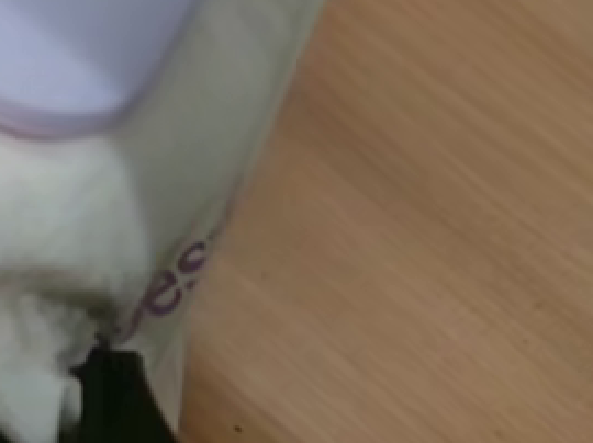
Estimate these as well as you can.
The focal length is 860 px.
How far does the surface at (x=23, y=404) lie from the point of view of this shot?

That's 3 in.

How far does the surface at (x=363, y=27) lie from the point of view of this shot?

That's 10 in.

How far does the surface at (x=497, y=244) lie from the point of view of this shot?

That's 9 in.

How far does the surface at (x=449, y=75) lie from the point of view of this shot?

That's 10 in.

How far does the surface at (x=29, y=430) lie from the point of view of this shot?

That's 3 in.

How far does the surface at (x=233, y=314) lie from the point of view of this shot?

That's 7 in.

